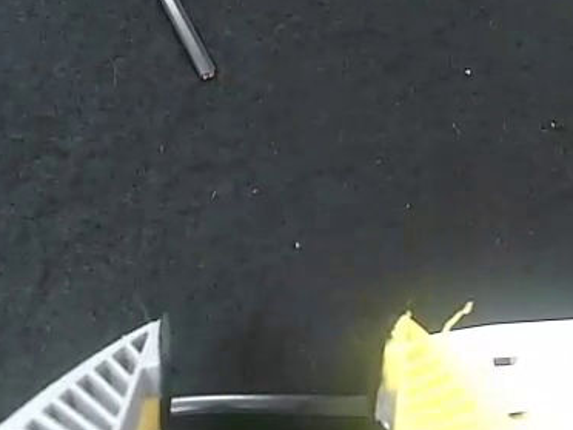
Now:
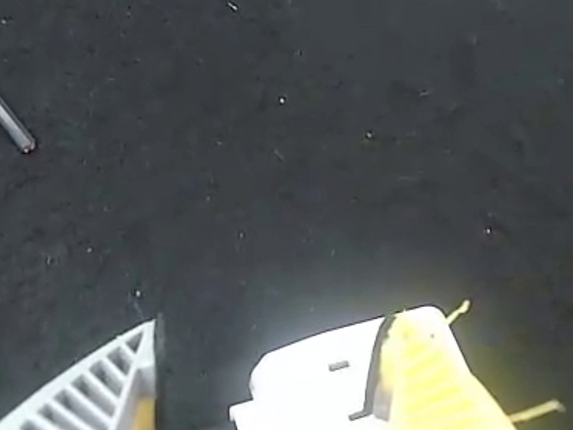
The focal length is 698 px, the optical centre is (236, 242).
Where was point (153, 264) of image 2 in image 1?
[315, 218]
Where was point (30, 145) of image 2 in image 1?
[209, 73]
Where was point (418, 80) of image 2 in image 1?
out of view
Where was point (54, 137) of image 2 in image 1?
[234, 69]
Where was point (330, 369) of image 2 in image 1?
[495, 363]
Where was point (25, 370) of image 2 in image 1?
[179, 300]
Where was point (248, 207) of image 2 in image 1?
[418, 178]
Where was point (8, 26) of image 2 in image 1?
out of view
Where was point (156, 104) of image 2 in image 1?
[339, 52]
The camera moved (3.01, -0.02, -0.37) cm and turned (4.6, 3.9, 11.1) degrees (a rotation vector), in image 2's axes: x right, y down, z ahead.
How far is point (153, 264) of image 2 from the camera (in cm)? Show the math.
Same point in image 1: (315, 218)
Lens distortion: small
With the camera's turn undone = (315, 218) rotated by (-4.6, -3.9, -11.1) degrees = (267, 264)
Shift in x = 267 - 153 = 114 px
Pixels from centre = 267 - 236 = 31 px
Depth = (focal length * move right - pixels from centre * move ahead) / shift = (698 * 3.01 - 31 * (-0.37)) / 114 = (2100.98 - (-11.47)) / 114 = 2112.45 / 114 = 18.5 cm
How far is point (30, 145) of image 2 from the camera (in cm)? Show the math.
Same point in image 1: (209, 73)
Lens distortion: small
With the camera's turn undone = (209, 73) rotated by (-4.6, -3.9, -11.1) degrees = (136, 143)
Shift in x = 136 - 30 = 106 px
Pixels from centre = 136 - 236 = -100 px
Depth = (focal length * move right - pixels from centre * move ahead) / shift = (698 * 3.01 - (-100) * (-0.37)) / 106 = (2100.98 - 37) / 106 = 2063.98 / 106 = 19.5 cm
